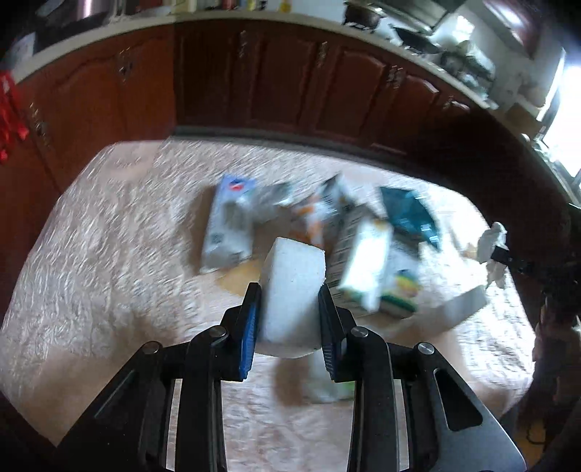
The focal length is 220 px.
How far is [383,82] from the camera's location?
3.151 feet

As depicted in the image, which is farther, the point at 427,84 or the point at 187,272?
the point at 427,84

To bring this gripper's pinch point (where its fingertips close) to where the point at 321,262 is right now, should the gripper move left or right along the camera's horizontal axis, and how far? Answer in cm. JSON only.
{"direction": "right", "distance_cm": 2.0}

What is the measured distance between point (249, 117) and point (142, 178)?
1.102 meters

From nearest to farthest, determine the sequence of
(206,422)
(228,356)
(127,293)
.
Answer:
(206,422) < (228,356) < (127,293)

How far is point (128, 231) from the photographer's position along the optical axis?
0.216 meters

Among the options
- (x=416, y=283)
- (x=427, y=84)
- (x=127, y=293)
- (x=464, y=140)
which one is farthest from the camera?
(x=464, y=140)

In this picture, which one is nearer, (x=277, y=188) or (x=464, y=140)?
(x=277, y=188)

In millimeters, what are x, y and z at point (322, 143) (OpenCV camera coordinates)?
(231, -611, 1343)

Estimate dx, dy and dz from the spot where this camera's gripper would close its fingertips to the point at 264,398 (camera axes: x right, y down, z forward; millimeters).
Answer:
(-19, 99, 21)

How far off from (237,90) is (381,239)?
1196 millimetres

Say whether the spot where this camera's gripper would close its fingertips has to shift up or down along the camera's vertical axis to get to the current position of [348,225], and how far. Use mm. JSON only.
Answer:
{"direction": "up", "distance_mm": 49}

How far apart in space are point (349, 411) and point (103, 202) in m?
0.381

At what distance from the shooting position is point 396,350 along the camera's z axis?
67 millimetres

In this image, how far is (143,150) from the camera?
0.301m

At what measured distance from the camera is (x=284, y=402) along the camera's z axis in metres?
0.151

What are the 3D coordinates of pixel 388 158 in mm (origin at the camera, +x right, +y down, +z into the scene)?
(732, -572, 1422)

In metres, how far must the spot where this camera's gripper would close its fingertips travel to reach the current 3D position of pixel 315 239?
0.101

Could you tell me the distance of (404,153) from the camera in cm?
137.5

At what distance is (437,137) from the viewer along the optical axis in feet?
3.993

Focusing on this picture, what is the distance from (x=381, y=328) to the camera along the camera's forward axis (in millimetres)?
209

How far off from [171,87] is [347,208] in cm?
122.4

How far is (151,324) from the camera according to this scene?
0.550 ft

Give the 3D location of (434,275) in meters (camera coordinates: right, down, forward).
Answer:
(0.208, 0.052, 0.263)

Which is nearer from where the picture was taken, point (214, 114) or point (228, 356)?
point (228, 356)

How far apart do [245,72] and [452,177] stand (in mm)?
1689

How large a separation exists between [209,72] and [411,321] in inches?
52.16
